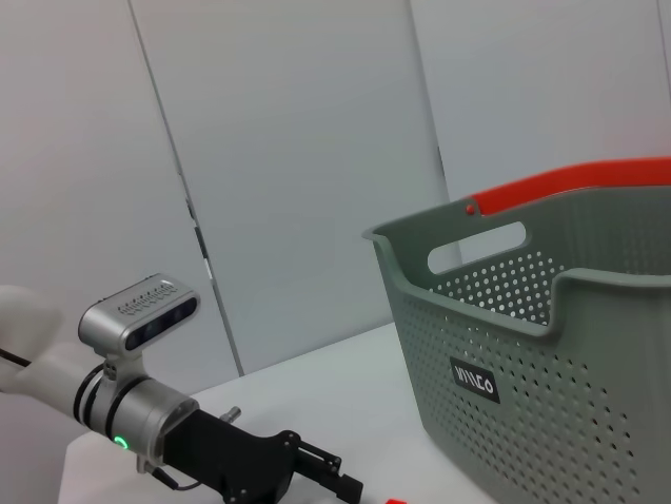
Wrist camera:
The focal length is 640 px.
The point at x=431, y=463 is how far from the camera?
22.1 inches
How far is the bin near x=546, y=348 from me, looking through this camera?
13.9 inches
What's the distance to the point at x=636, y=449 from the camera position?
12.4 inches
Along the viewing direction, how far away is the point at x=649, y=335?
11.2 inches
The point at x=524, y=318 is how far from the camera?
25.7 inches
If I drew a straight line from the bin near x=546, y=348 to the point at x=636, y=449, how long would it be?
2.6 inches
